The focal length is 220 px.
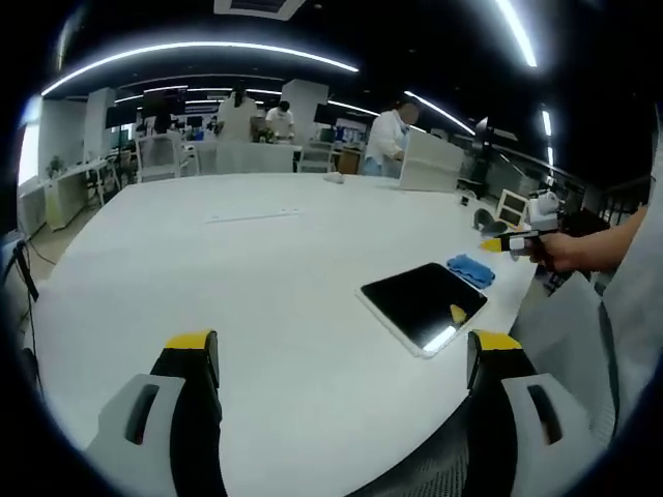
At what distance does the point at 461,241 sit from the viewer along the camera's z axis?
2.123ft

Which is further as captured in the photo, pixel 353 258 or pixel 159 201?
pixel 159 201

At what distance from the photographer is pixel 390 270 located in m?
0.434

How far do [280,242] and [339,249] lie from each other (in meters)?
0.130

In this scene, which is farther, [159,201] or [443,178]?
[443,178]

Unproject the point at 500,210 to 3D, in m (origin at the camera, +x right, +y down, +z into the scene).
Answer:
(0.950, -0.216, 1.046)

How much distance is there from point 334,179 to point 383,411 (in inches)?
41.54

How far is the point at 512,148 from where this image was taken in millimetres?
4522

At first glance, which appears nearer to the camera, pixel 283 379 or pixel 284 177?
pixel 283 379

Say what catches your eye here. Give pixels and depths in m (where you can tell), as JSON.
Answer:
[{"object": "cloth", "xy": [469, 270], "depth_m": 0.459}, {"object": "mirror", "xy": [423, 305]}]

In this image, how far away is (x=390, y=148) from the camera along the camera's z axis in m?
1.525

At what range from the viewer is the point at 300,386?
7.82 inches

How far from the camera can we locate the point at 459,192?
5.700ft

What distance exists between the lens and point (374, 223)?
25.96 inches

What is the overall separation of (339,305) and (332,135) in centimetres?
388.9

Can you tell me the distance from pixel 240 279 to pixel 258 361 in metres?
0.166

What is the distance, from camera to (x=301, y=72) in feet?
12.524

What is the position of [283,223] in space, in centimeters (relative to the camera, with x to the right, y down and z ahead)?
(-15.3, -6.3, 57.0)
